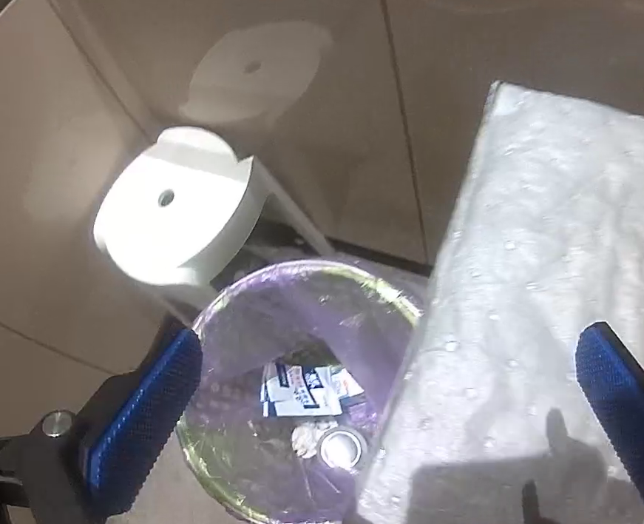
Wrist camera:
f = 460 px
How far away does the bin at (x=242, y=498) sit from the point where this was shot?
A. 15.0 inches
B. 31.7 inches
A
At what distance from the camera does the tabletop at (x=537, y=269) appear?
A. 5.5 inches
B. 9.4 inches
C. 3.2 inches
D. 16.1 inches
B
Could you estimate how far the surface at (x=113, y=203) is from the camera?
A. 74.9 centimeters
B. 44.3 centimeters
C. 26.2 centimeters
A
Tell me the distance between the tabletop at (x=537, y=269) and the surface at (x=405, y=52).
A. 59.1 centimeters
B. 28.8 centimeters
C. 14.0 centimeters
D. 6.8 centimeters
B
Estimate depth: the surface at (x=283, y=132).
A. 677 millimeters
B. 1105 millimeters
A
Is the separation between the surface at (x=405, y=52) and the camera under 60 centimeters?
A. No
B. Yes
B
